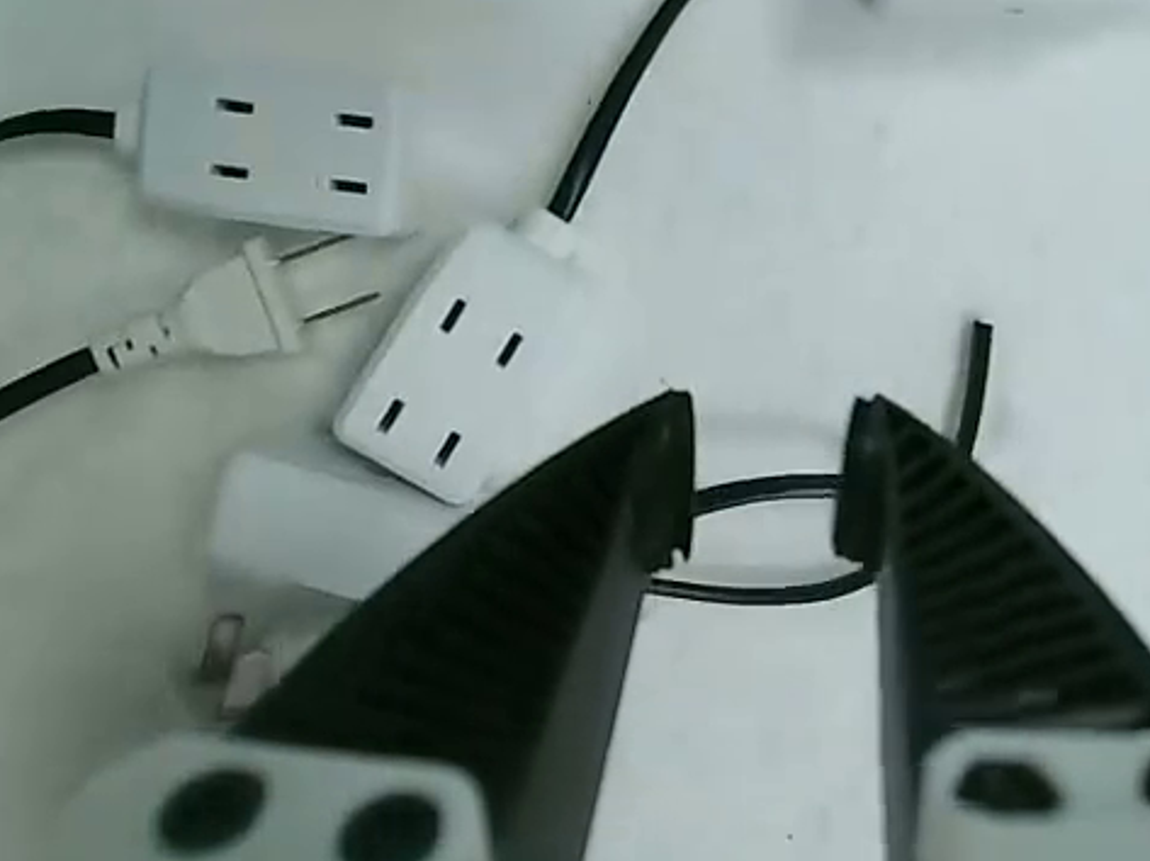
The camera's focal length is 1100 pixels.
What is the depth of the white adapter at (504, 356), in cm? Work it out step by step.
Physical span ≈ 5.4 cm
Edges: (421, 487), (575, 247)
Span in pixels = √((575 − 421)² + (487 − 247)²) = 285 px
Depth = focal length × physical span ÷ span in pixels = 1100 × 5.4 ÷ 285 = 20.8 cm
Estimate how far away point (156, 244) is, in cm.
22.4
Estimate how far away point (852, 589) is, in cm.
22.7
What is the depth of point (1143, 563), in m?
0.229
